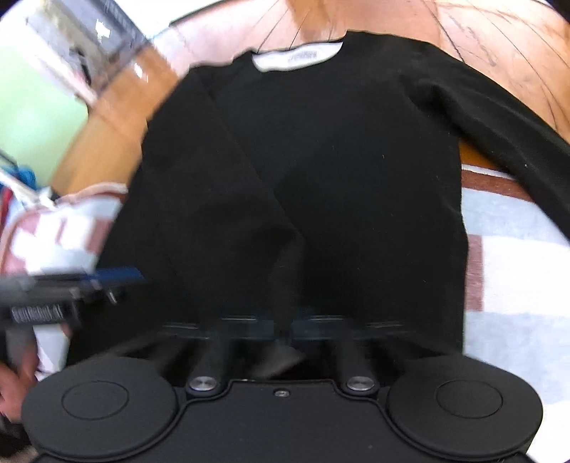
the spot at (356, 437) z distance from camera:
0.040 m
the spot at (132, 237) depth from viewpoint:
0.285 m
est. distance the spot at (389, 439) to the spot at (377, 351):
0.037 m
